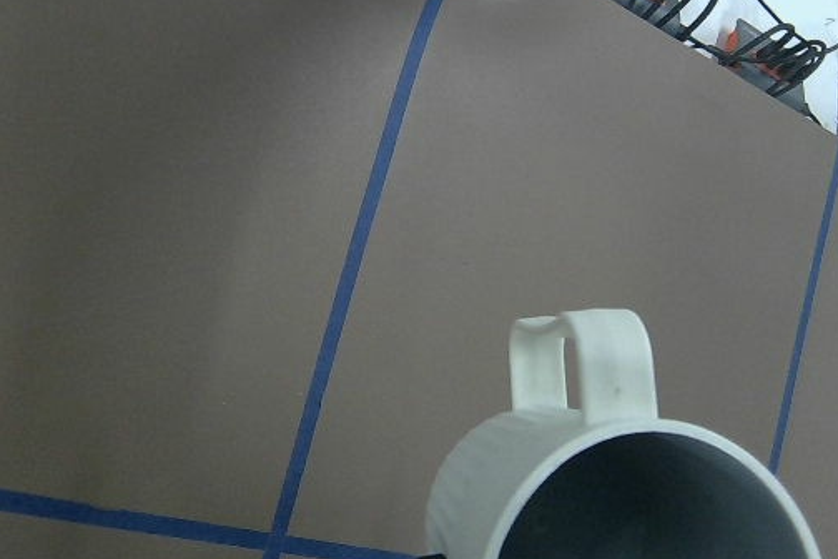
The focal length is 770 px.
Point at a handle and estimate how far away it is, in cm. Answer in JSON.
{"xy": [616, 370], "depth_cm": 18.3}
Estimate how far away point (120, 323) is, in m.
0.398
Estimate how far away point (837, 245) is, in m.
0.660
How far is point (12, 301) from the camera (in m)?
0.375
